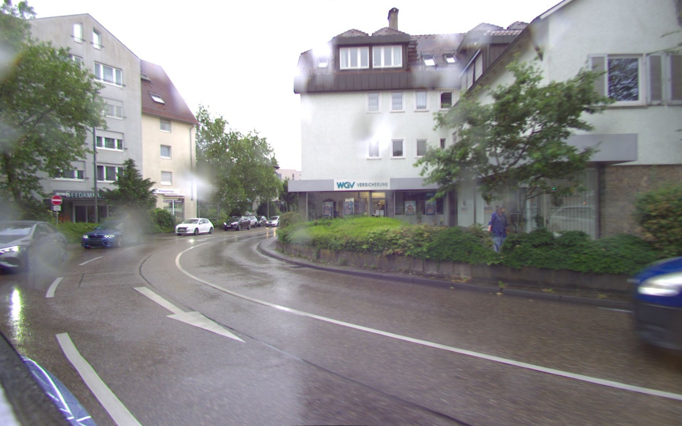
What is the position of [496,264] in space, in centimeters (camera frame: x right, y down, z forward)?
(336, 107, 744)

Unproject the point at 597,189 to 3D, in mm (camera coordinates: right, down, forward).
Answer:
(7659, -629, 10354)

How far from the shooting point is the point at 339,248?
11383mm

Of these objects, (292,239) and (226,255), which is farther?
(226,255)

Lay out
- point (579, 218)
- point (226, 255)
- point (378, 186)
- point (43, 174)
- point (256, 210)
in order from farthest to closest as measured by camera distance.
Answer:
point (256, 210) → point (43, 174) → point (378, 186) → point (226, 255) → point (579, 218)

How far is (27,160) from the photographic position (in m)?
23.0

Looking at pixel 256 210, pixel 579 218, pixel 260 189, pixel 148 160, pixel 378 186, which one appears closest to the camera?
pixel 579 218

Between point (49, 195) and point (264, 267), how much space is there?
2333 centimetres

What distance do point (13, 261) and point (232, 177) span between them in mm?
39321

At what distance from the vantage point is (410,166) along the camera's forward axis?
844 inches

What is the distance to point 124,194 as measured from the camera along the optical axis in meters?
26.8

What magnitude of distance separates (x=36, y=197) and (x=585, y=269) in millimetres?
32243

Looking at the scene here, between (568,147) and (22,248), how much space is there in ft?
47.0

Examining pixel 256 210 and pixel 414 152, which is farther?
pixel 256 210

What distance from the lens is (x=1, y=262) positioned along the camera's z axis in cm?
1010

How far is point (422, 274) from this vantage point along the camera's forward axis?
8.70 meters

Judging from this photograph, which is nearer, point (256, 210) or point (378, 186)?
point (378, 186)

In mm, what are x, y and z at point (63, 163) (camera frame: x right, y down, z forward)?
(-17296, -2984, 22510)

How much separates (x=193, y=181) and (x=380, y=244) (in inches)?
1334

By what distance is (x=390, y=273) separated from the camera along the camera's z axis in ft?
30.9

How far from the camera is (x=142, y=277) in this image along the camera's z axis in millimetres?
9878

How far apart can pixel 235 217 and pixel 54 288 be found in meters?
48.0

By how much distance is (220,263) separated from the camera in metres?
13.6
